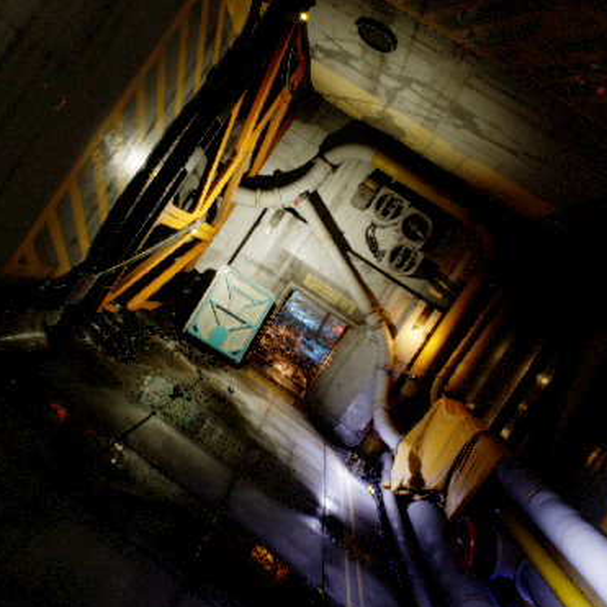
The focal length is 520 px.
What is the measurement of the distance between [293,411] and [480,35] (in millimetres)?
9232

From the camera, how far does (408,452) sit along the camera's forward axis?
37.4 feet

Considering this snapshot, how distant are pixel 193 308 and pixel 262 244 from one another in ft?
8.25

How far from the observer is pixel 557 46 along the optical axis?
21.4 feet

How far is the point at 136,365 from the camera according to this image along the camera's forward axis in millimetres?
9141

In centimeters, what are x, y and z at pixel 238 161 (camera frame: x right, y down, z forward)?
(-150, -328, 1154)

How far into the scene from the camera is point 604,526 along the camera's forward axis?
25.3ft

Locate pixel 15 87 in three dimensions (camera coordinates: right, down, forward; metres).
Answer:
(-2.54, -1.91, 4.31)

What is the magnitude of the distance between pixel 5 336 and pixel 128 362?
254cm

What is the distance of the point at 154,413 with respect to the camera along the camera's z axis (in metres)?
7.92

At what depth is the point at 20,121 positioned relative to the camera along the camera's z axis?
4.64 metres

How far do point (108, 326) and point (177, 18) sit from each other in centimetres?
592

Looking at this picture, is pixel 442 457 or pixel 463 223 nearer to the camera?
pixel 442 457

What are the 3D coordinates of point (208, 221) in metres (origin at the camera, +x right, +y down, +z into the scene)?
(-2.60, -2.29, 13.94)

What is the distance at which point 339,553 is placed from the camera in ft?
25.4

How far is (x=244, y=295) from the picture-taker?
43.5 feet

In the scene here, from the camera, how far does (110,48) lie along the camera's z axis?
16.7 feet

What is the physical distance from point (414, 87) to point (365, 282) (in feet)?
16.9

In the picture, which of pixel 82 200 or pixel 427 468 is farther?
pixel 427 468

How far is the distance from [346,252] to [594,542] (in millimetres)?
8759

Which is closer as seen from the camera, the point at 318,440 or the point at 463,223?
the point at 318,440

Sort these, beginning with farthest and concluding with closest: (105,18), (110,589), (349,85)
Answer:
(349,85), (105,18), (110,589)

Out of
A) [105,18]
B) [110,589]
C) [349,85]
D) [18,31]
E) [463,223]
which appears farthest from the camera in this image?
[463,223]
